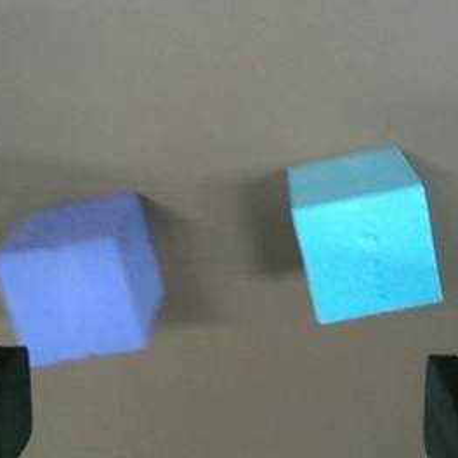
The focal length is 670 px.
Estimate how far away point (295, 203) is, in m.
0.305
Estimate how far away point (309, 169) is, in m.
0.347
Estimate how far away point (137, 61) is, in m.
0.341
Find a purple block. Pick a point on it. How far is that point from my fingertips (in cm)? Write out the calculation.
Where the fingertips would meet: pixel (228, 386), depth ≈ 16.4 cm
Purple block: pixel (80, 274), depth ≈ 31.0 cm
Ahead = object depth - fingertip depth = 31.0 - 16.4 = 14.6 cm
Right of the fingertips ≈ -7.7 cm
Down from the fingertips ≈ 0.3 cm
Total distance = sqrt(ahead^2 + right^2 + down^2) = sqrt(14.6^2 + (-7.7)^2 + 0.3^2) = 16.5 cm
